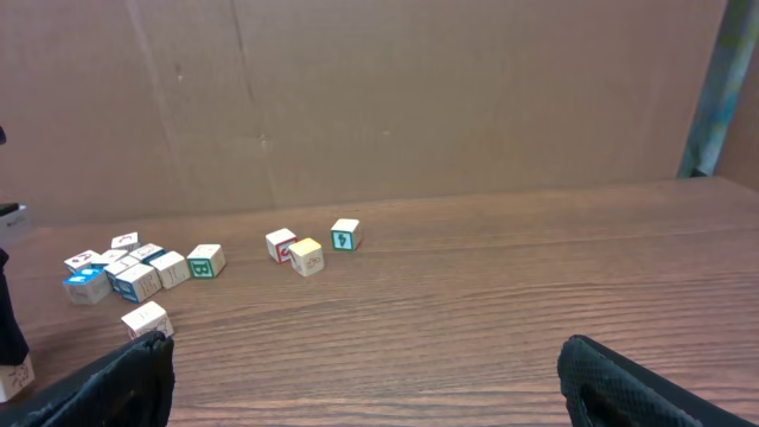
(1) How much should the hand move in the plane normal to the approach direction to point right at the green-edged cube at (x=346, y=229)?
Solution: Go 4.0 cm to the left and 15.3 cm down.
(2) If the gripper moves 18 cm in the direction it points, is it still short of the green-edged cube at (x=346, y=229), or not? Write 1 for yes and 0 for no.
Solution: 1
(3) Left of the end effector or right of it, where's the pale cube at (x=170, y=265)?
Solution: Left for the pale cube at (x=170, y=265).
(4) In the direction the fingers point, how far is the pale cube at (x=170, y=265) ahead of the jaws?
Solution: 30.9 cm more.
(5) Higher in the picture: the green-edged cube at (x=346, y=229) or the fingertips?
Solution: In the picture, the green-edged cube at (x=346, y=229) appears higher than the fingertips.
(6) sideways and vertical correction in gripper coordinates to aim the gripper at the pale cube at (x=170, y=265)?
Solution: To center the pale cube at (x=170, y=265) on the tool axis, the gripper moves 24.3 cm to the left and 17.2 cm down.
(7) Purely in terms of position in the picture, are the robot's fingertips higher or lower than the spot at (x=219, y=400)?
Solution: In the picture, the robot's fingertips appear higher than the spot at (x=219, y=400).
